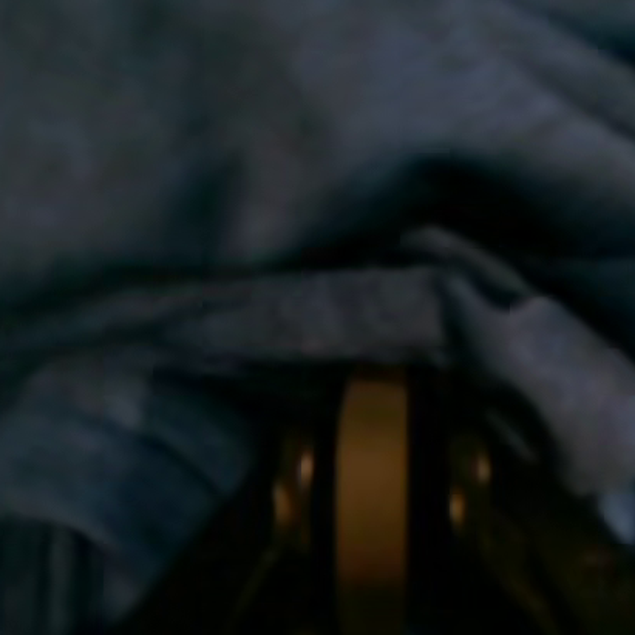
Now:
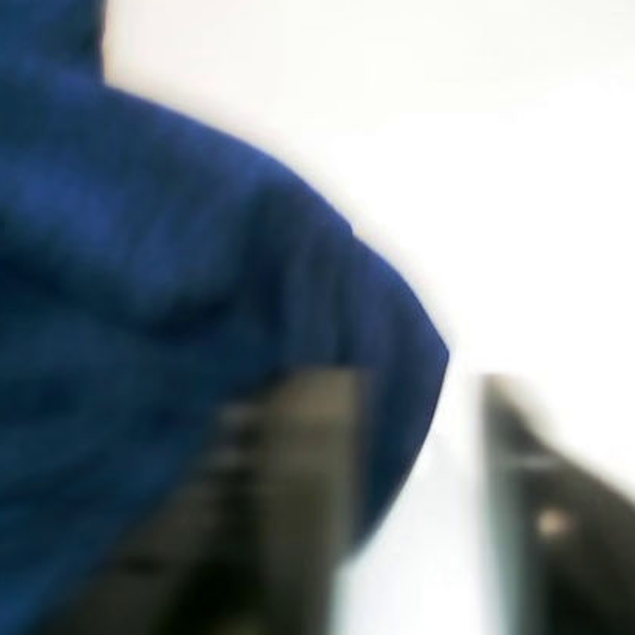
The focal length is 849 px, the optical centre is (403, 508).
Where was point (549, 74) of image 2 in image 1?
out of view
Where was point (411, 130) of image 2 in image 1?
out of view
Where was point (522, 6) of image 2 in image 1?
out of view
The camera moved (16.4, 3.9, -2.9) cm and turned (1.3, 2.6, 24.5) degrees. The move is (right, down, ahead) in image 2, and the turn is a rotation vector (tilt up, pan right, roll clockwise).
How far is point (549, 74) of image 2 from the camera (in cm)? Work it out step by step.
Same point in image 1: out of view, so can't triangulate
Depth by eye ~ 15.9 cm
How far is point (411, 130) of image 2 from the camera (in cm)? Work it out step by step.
Same point in image 1: out of view, so can't triangulate
Depth by eye ~ 15.7 cm
